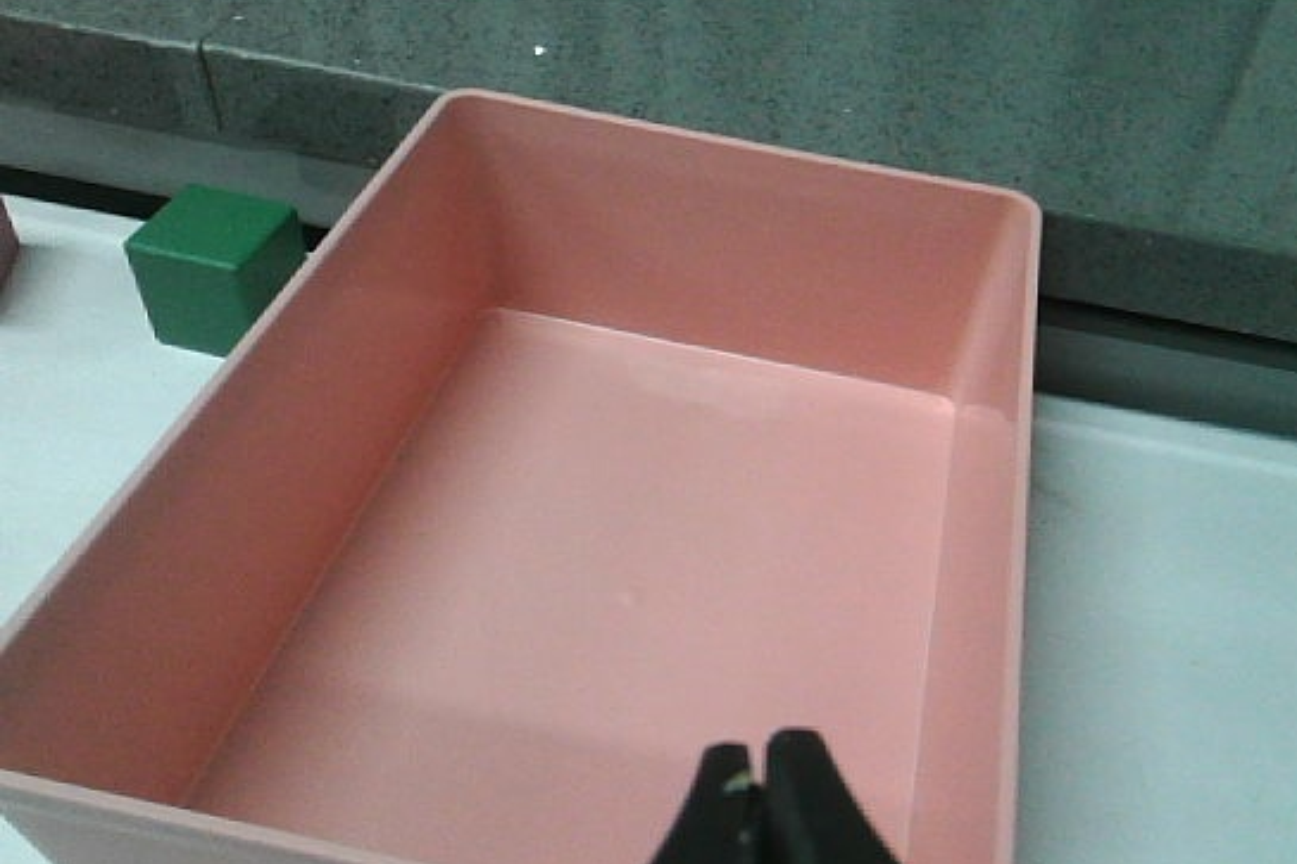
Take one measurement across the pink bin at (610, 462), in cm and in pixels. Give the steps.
Physical size ≈ 24.6 cm
Edge pixels: (84, 539), (1018, 579)
Size in pixels = √((1018 − 84)² + (579 − 539)²) = 935 px
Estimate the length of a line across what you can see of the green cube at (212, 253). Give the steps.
Physical size ≈ 6.9 cm
Edge pixels: (153, 327), (258, 198)
Size in pixels = √((258 − 153)² + (327 − 198)²) = 166 px
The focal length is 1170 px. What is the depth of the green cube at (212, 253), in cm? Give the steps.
Depth = focal length × physical size ÷ size in pixels = 1170 × 6.9 ÷ 166 = 48.6 cm
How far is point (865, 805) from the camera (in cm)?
38.1
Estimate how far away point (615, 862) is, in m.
0.36
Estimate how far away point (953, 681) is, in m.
0.37
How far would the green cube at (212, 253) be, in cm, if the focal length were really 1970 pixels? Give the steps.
Depth = focal length × physical size ÷ size in pixels = 1970 × 6.9 ÷ 166 = 81.9 cm
